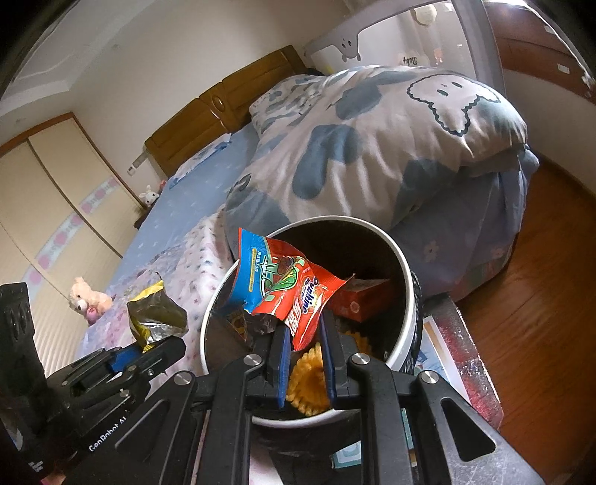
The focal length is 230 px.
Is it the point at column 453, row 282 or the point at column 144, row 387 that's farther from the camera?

the point at column 453, row 282

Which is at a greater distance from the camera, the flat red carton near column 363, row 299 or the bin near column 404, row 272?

the flat red carton

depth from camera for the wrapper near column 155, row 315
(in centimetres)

approx. 13.2 cm

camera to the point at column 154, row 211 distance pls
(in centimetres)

approx. 143.7 cm

